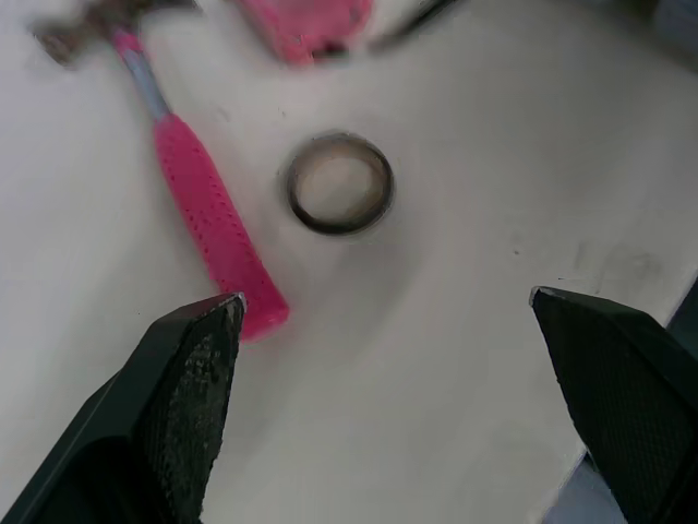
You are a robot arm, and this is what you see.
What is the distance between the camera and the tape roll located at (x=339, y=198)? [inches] 6.7
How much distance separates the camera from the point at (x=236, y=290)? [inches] 6.0
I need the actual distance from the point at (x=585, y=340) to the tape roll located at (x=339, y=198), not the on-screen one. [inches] 4.3
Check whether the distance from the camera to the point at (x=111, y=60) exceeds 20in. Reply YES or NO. NO
